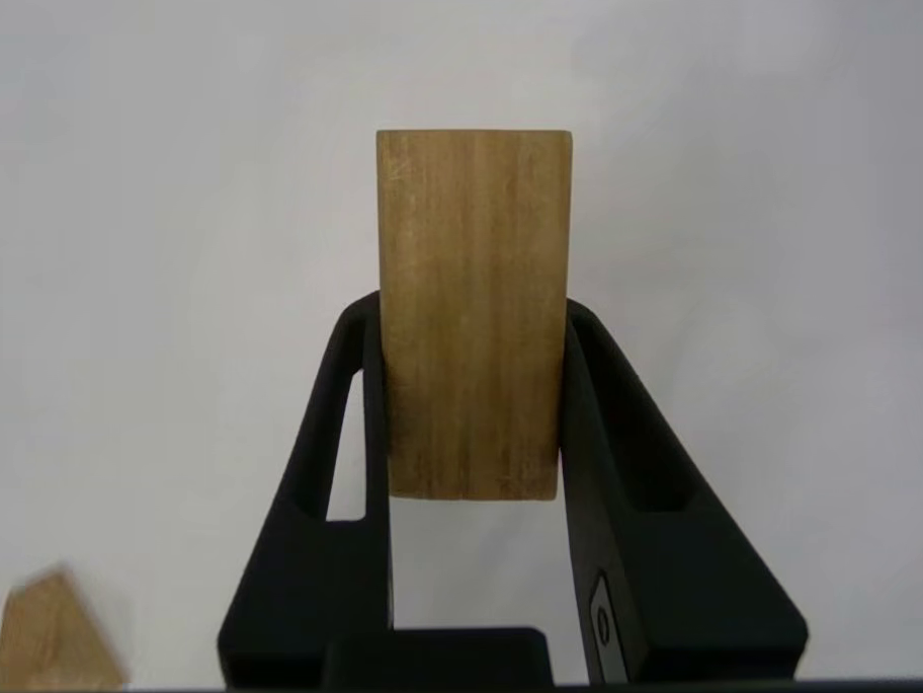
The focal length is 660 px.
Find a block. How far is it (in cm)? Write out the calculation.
Location: (475, 185)
Endpoints: (474, 131), (474, 498)
Span in pixels = 498 - 131 = 367 px
True span ≈ 6.0 cm
Distance = focal length · true span / span in pixels = 660 · 6.0 / 367 = 10.8 cm
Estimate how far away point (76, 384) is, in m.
0.22
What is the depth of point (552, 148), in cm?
9.7
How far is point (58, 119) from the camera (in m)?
0.20
